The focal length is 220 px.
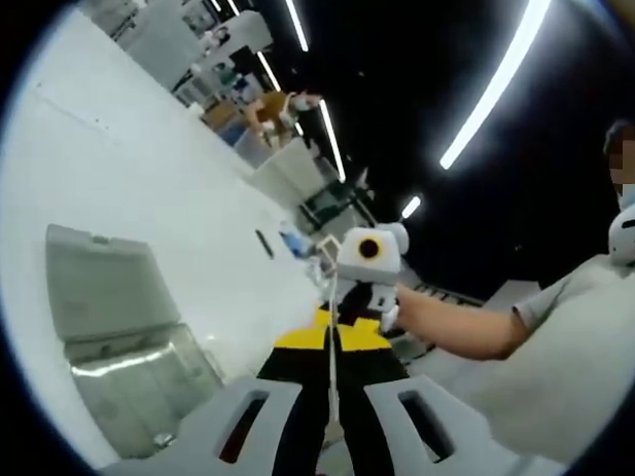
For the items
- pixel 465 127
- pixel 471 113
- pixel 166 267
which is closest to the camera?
pixel 166 267

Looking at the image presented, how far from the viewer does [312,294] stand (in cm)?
89.0

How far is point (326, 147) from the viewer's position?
16.576 ft

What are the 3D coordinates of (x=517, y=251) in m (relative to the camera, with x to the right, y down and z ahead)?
(2.770, 0.216, 2.093)

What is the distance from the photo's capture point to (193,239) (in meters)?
0.40

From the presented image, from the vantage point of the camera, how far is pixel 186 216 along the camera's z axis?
416 millimetres

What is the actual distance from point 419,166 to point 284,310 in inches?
145.25

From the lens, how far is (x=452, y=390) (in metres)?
1.41

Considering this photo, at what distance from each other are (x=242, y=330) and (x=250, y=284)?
0.15m

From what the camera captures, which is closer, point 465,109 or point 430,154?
point 465,109

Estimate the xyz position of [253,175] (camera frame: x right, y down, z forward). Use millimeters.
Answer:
(-342, -330, 1097)

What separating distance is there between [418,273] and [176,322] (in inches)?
229.36

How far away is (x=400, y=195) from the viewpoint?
14.967 feet

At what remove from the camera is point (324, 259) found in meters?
1.33

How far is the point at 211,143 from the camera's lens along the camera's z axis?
2.927 ft

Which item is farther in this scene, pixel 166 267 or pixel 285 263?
pixel 285 263

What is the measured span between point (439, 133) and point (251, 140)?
2.55m
